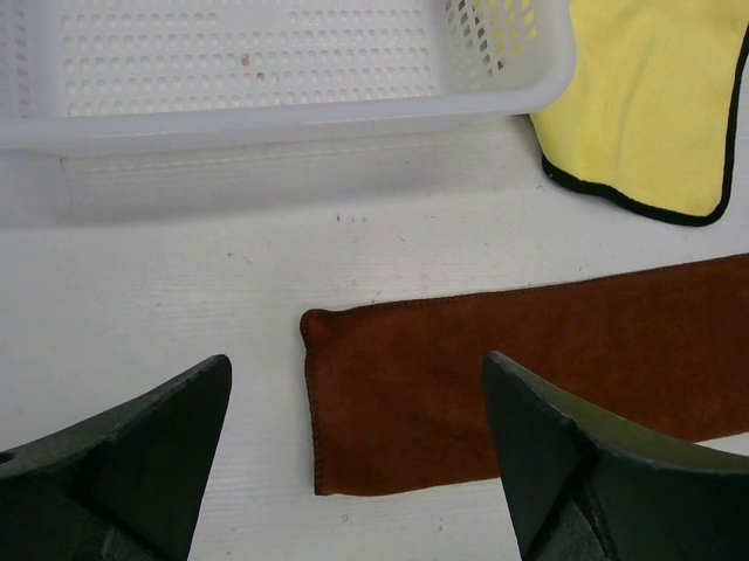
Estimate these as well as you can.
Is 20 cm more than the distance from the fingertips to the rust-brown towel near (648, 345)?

no

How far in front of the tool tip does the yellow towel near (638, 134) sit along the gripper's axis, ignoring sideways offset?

25.6 cm

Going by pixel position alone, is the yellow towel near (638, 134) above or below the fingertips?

above

